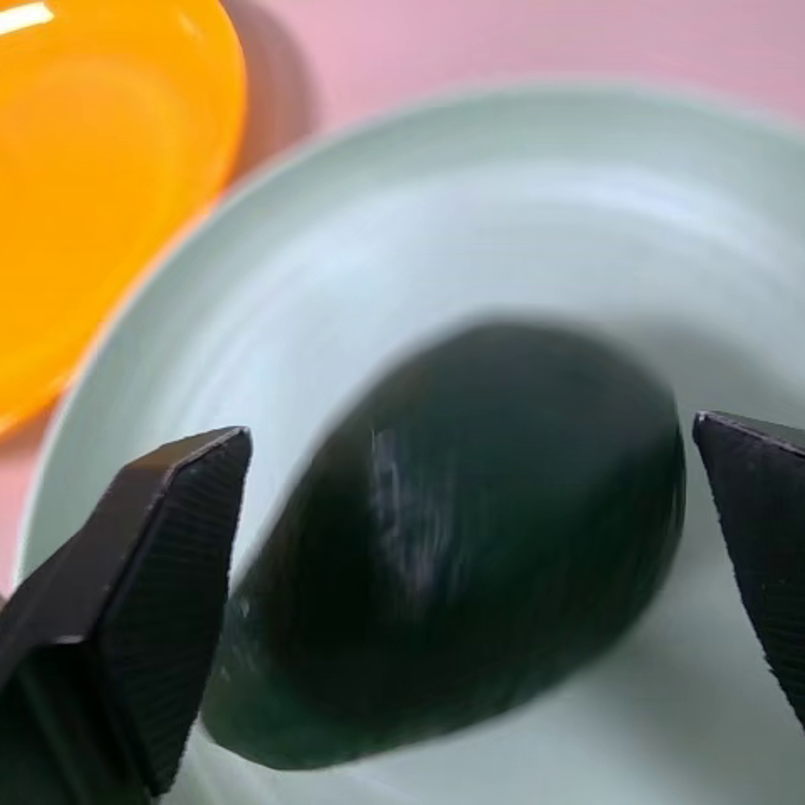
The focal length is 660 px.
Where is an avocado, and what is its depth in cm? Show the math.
Pixel: (477, 532)
Endpoints: (311, 462), (576, 667)
Apparent size = sqrt((576 - 311)**2 + (667 - 462)**2) = 335 px
Real size ~ 4.8 cm
Distance from the camera = focal length * real size / apparent size = 660 * 4.8 / 335 = 9.5 cm
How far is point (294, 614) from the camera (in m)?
0.09
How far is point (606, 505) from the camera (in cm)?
9.3
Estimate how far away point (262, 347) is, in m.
0.17
